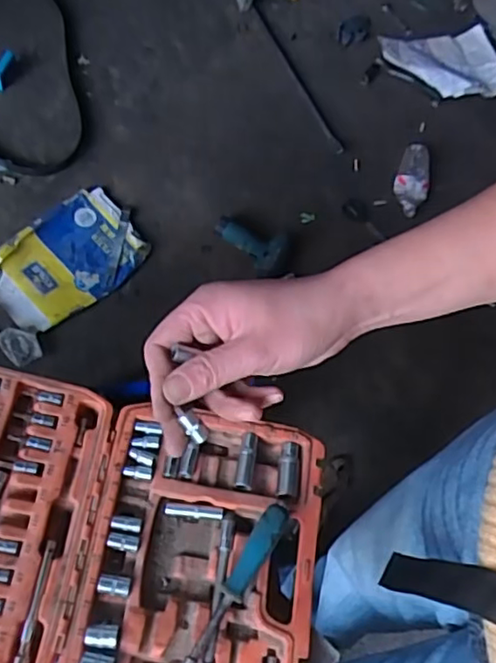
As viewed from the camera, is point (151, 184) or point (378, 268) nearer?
point (378, 268)

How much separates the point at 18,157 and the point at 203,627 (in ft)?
3.843

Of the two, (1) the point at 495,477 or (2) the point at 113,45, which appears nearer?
(1) the point at 495,477

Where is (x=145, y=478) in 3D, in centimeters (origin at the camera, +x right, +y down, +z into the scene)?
(-9.0, 12.8, 53.2)

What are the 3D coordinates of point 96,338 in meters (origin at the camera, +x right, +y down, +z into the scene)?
(-0.315, 0.014, 1.272)

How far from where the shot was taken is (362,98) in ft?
5.562

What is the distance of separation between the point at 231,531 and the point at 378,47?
5.186ft

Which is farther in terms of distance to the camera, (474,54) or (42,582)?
(474,54)

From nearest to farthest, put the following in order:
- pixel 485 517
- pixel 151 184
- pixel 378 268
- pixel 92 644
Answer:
pixel 378 268 < pixel 485 517 < pixel 92 644 < pixel 151 184

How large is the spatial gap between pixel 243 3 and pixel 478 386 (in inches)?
42.89

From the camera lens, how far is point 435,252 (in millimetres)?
363

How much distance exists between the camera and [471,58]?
5.894 feet

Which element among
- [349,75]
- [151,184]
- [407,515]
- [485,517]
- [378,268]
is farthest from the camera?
[349,75]

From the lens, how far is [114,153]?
4.648 ft

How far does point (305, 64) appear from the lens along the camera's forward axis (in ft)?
5.458

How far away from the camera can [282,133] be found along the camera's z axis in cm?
158.7

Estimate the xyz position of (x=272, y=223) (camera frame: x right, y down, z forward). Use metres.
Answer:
(0.055, -0.252, 1.459)

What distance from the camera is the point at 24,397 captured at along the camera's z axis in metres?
0.536

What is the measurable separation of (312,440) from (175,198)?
98.7 centimetres

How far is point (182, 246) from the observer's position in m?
1.408

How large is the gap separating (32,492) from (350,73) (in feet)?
5.038

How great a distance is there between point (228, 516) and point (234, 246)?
956 millimetres

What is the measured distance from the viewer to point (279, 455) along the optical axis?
0.565m
